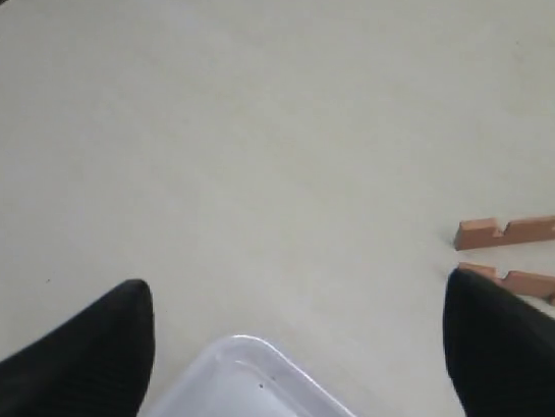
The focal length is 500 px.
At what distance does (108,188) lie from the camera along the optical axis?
35.2 centimetres

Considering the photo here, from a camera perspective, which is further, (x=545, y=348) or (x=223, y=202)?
(x=223, y=202)

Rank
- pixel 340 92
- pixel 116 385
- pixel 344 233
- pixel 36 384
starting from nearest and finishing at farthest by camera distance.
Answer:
pixel 36 384
pixel 116 385
pixel 344 233
pixel 340 92

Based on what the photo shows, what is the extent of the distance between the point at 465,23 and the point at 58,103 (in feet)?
1.077

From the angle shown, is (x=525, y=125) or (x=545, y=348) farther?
(x=525, y=125)

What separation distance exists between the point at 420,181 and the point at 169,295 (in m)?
0.172

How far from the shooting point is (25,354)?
8.3 centimetres

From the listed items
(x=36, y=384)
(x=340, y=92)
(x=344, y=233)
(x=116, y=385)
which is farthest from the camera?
(x=340, y=92)

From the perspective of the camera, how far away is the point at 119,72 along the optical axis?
1.351 feet

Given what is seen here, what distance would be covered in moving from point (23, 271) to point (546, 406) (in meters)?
0.322

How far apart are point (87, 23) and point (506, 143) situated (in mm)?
365

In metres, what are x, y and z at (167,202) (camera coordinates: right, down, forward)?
(-0.074, -0.004, 0.339)

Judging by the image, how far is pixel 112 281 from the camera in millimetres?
315

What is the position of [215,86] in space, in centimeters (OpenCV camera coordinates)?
(-4.9, -9.6, 39.0)

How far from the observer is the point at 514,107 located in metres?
0.343

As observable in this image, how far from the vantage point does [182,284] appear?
30.7cm

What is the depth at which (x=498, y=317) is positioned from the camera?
0.304ft

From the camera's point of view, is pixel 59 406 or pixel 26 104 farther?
pixel 26 104

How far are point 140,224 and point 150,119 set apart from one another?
92 millimetres

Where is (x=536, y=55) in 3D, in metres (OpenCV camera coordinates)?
(0.188, -0.111, 0.365)

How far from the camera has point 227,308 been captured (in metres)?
0.296

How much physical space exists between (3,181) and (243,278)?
0.655ft

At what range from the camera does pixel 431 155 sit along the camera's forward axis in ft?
1.085
